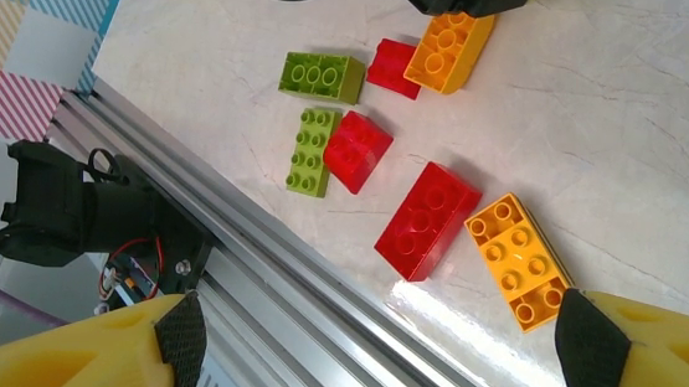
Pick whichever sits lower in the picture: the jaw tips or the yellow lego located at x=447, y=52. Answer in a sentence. In the picture, the jaw tips appear lower than the yellow lego located at x=447, y=52.
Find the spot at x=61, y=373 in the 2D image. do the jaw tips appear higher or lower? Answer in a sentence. In the 2D image, the jaw tips appear higher than the spot at x=61, y=373.
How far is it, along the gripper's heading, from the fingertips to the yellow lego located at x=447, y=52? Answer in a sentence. Projected onto the approach axis, the distance from the fingertips to the yellow lego located at x=447, y=52 comes to 22.2 centimetres.
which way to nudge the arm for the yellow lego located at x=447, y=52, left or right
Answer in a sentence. To center on the yellow lego located at x=447, y=52, the arm must translate right.
